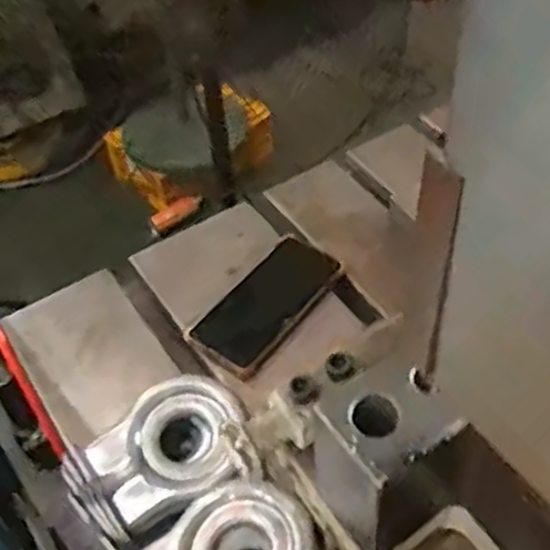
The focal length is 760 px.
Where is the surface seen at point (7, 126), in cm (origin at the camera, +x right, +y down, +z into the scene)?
(-70.1, -39.3, 205.6)

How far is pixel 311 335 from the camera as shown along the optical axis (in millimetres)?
719

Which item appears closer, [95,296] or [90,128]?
[95,296]

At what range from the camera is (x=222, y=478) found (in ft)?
1.862

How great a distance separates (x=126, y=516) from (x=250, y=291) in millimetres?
246

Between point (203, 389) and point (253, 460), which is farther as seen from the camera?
point (203, 389)

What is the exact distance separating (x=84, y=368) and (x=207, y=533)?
0.289 m

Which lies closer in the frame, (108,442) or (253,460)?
(253,460)

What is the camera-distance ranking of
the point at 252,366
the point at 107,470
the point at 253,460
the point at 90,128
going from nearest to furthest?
the point at 253,460 → the point at 107,470 → the point at 252,366 → the point at 90,128

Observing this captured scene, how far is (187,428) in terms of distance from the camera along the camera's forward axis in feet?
2.066

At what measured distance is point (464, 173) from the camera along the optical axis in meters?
0.208

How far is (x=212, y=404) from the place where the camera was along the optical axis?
59.8cm

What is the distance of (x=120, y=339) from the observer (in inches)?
30.04

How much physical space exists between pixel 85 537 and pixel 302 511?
58.7 centimetres

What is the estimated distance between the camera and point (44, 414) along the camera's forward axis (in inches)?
31.11

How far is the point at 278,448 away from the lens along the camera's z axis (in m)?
0.501

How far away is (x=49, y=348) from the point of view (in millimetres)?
764

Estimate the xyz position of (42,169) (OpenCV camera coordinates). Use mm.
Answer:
(-628, -291, 2122)

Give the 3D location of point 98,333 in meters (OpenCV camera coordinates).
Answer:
(-0.170, 0.055, 0.759)

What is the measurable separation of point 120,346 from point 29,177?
58.13 inches

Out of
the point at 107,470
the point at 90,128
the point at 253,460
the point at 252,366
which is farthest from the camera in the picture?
the point at 90,128

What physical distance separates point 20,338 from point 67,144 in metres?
1.409

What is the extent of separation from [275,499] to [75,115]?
1.661m
